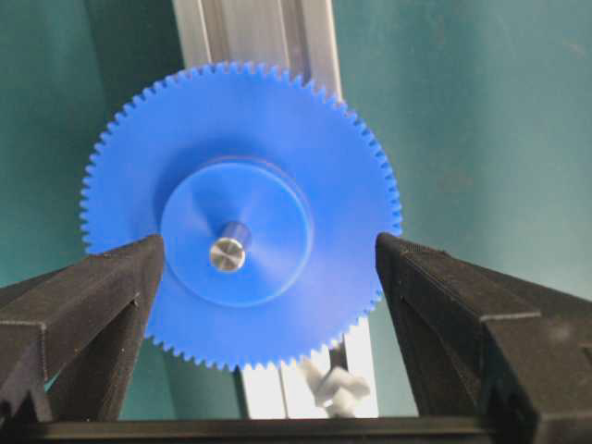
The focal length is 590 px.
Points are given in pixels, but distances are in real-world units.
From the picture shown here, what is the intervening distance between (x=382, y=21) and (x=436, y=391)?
172 millimetres

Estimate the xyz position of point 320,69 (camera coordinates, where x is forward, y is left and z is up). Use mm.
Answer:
(226, -13, 57)

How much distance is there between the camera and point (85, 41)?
25.9cm

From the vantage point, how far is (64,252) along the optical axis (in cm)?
28.9

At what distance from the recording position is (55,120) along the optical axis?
0.888 feet

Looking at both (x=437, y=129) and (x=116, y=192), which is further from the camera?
(x=437, y=129)

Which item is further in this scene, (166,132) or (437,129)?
(437,129)

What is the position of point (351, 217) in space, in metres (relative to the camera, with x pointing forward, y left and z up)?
(0.218, -0.025, 0.000)

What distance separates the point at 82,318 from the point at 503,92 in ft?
0.68

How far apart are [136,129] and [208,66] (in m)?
0.04

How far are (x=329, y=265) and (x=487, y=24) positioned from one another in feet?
0.40

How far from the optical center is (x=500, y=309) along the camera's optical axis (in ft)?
0.33

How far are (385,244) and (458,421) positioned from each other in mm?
64

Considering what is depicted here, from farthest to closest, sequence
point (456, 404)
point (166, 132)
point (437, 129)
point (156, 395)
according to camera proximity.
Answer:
point (156, 395), point (437, 129), point (166, 132), point (456, 404)

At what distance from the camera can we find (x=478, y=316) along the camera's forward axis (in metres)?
0.10

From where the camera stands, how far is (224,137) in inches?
8.29

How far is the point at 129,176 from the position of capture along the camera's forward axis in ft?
0.71

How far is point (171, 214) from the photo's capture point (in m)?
0.21

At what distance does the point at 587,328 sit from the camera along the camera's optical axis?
0.09 metres

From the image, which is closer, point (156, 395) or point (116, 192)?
point (116, 192)

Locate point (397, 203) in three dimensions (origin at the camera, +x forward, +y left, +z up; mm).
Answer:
(218, -41, 5)

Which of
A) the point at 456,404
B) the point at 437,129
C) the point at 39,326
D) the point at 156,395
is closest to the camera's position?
the point at 39,326

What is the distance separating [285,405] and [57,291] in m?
0.18
